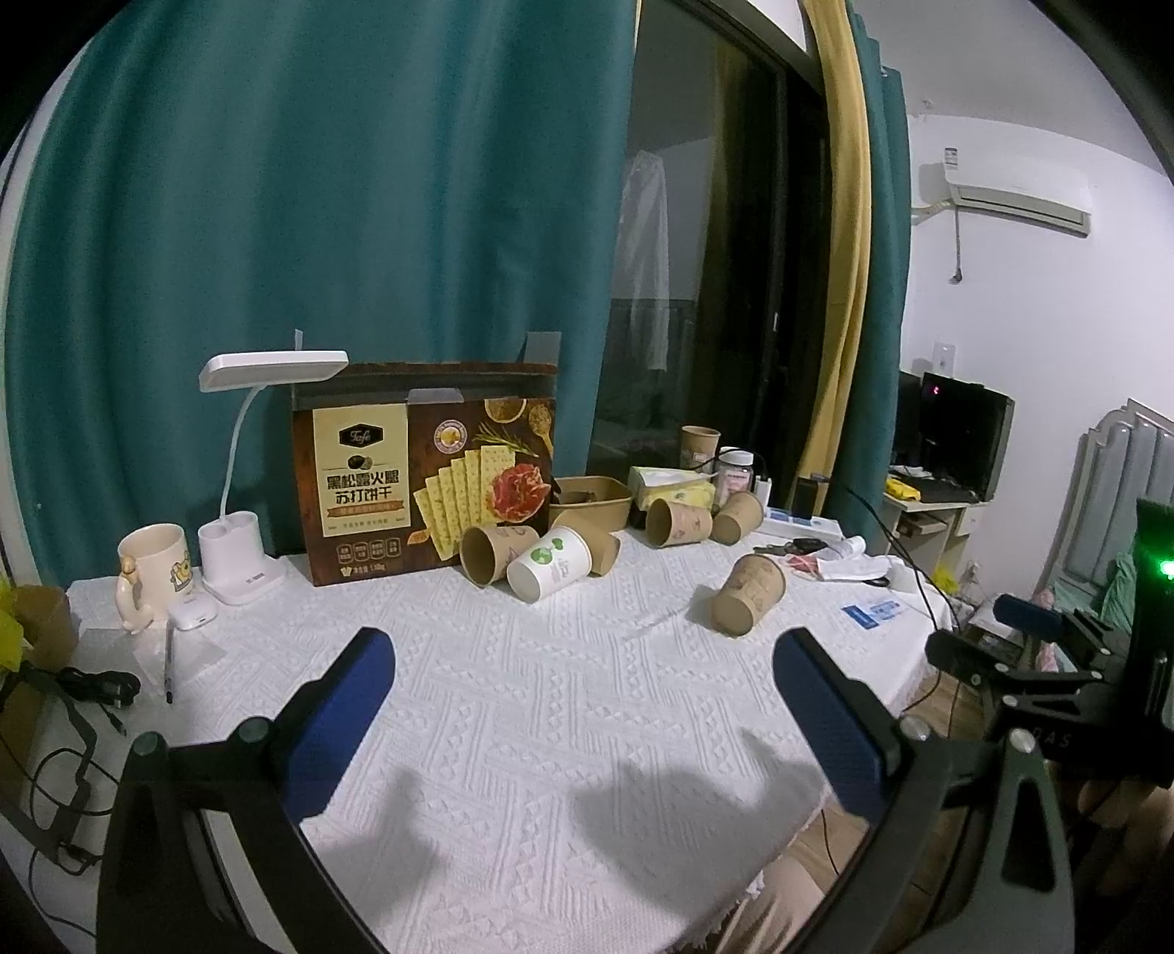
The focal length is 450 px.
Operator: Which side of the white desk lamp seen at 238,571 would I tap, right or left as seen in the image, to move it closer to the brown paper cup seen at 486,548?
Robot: left
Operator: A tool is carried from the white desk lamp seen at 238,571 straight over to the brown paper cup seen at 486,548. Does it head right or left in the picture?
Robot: right
